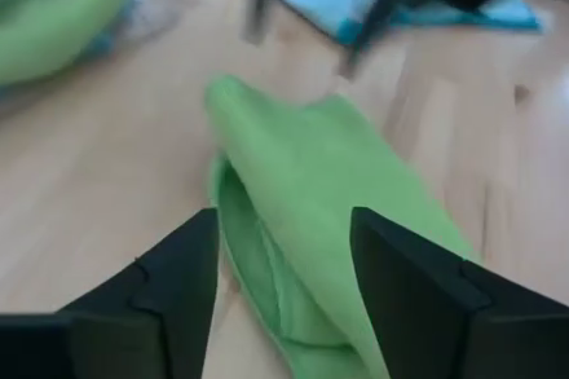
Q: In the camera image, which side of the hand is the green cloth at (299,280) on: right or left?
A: Right.
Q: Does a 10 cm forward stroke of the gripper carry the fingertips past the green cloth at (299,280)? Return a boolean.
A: True
